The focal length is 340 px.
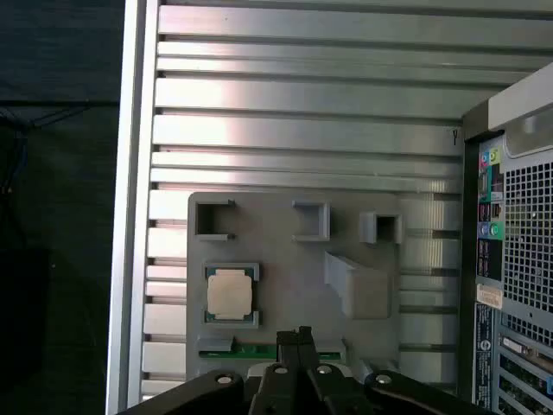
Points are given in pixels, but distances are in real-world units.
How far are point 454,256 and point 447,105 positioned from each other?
0.525 ft

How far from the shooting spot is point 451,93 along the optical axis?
36.3cm

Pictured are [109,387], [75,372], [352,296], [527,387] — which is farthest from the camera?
[75,372]

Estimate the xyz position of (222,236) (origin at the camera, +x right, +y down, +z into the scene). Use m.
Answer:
(-0.048, 0.023, 0.314)

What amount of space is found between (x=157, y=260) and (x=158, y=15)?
265 mm

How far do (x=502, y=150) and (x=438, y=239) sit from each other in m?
0.105

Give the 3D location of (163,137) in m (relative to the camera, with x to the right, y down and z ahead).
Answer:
(-0.118, -0.079, 0.364)

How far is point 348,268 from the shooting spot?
0.223 meters

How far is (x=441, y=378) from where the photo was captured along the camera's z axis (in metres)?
0.356

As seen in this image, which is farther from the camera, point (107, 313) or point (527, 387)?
point (107, 313)

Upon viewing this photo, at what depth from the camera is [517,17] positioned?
1.201ft

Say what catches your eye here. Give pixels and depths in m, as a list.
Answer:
- slatted table [302,130]: 0.363 m

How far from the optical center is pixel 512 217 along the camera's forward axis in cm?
29.1

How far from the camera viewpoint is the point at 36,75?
1.251 m

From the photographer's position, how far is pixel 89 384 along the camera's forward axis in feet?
3.924

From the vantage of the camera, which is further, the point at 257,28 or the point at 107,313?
the point at 107,313

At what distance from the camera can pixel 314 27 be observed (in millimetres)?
367
